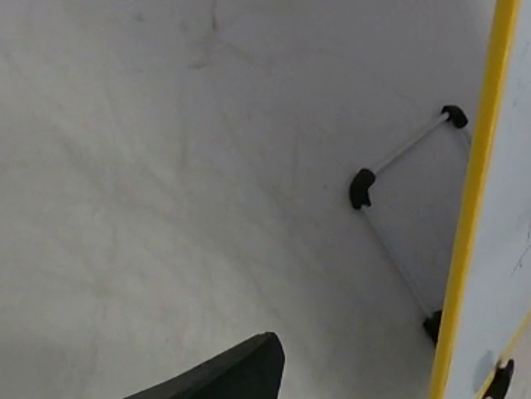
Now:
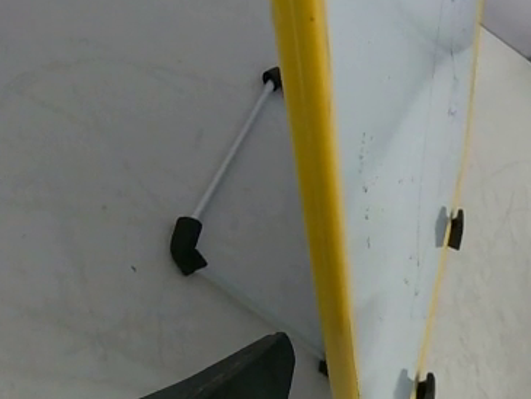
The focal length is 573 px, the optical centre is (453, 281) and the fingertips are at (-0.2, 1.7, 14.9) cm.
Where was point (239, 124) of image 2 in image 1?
[417, 131]
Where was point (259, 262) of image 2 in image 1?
[404, 227]
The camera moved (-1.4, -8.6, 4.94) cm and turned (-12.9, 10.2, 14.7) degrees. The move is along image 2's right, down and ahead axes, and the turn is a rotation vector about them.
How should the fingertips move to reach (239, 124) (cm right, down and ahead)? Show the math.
Same point in image 1: (417, 131)
Lens distortion: small
Corrected for the turn = (417, 131) rotated by (12.9, -10.2, -14.7) degrees = (245, 5)
Disparity in y = 5 - 124 = -119 px
Pixels from centre = 5 - 281 = -276 px
Depth = (focal length * move down - pixels from centre * move ahead) / disparity = (573 * (-8.6) - (-276) * 4.94) / (-119) = (-4927.8 - (-1363.44)) / (-119) = -3564.36 / (-119) = 30.0 cm
Right of the camera = (x - centre x) * depth / focal length = (239 - 453) * 30.0 / 573 = -11.2 cm
Down from the camera = (y - centre y) * depth / focal length = (124 - 281) * 30.0 / 573 = -8.2 cm
Offset = (right, down, depth) - fingertips = (-11.2, -8.2, 30.0) - (-0.2, 1.7, 14.9) = (-11.0, -9.9, 15.1) cm
Would the fingertips close on that exact spot? no
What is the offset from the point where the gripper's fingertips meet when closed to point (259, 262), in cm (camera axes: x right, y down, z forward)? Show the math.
Same point in image 1: (404, 227)
Lens distortion: small
Corrected for the turn = (404, 227) rotated by (12.9, -10.2, -14.7) degrees = (264, 118)
Disparity in y = 118 - 262 = -144 px
Pixels from centre = 118 - 281 = -163 px
Depth = (focal length * move down - pixels from centre * move ahead) / disparity = (573 * (-8.6) - (-163) * 4.94) / (-144) = (-4927.8 - (-805.22)) / (-144) = -4122.58 / (-144) = 28.6 cm
Right of the camera = (x - centre x) * depth / focal length = (259 - 453) * 28.6 / 573 = -9.7 cm
Down from the camera = (y - centre y) * depth / focal length = (262 - 281) * 28.6 / 573 = -0.9 cm
Offset = (right, down, depth) - fingertips = (-9.7, -0.9, 28.6) - (-0.2, 1.7, 14.9) = (-9.5, -2.6, 13.7) cm
Would the fingertips close on that exact spot? no
